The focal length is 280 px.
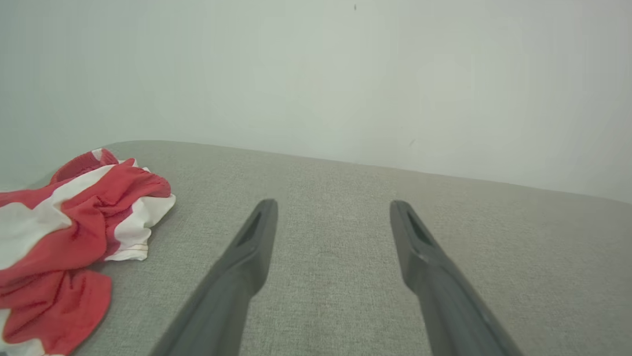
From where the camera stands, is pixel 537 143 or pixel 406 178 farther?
pixel 537 143

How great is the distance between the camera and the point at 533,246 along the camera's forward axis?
305mm

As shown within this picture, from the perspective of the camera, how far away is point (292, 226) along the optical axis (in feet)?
0.941

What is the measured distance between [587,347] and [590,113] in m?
0.652

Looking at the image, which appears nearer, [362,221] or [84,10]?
[362,221]

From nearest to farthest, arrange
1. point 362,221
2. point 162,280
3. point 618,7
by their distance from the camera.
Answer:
point 162,280 < point 362,221 < point 618,7

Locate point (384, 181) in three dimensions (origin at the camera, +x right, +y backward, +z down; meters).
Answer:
(0.104, -0.414, 0.005)

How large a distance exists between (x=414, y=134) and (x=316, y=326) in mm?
543

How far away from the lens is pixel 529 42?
0.560 metres

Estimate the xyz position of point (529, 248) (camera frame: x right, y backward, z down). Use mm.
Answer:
(245, -300, 80)

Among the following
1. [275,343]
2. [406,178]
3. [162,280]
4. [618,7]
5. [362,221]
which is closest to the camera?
[275,343]

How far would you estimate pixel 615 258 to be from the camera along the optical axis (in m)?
0.300

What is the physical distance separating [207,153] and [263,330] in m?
0.313

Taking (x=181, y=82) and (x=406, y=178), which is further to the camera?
(x=181, y=82)

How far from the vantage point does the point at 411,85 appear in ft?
1.964

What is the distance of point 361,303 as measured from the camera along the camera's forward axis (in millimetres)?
215

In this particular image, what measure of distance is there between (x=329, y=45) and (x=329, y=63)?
0.107 ft

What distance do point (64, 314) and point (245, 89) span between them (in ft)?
1.688

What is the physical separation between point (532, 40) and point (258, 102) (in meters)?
0.577

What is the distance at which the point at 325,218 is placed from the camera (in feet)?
0.995

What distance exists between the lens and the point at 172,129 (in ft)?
2.103

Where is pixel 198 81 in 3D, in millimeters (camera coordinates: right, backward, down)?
(-244, -600, -201)

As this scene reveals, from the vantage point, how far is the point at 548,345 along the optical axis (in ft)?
0.654
